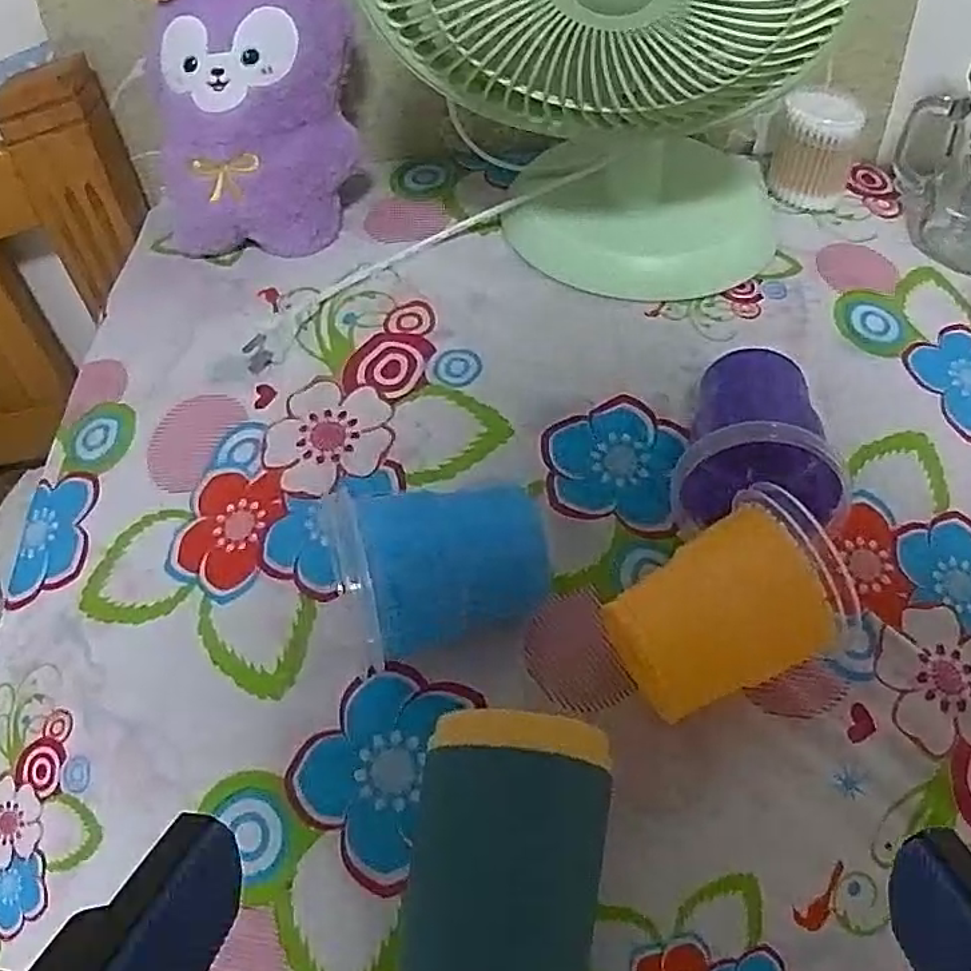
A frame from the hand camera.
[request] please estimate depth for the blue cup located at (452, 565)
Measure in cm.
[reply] About 30.8 centimeters.
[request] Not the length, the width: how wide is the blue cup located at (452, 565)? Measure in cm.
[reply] About 8.3 centimeters, judging by the image.
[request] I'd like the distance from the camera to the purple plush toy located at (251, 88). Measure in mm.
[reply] The depth is 387 millimeters.
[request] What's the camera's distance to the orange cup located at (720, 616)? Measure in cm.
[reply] Roughly 29.7 centimeters from the viewpoint.
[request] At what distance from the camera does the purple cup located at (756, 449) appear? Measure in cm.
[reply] Roughly 32.2 centimeters from the viewpoint.
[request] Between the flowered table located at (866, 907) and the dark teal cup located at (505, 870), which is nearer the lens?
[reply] Should be the dark teal cup.
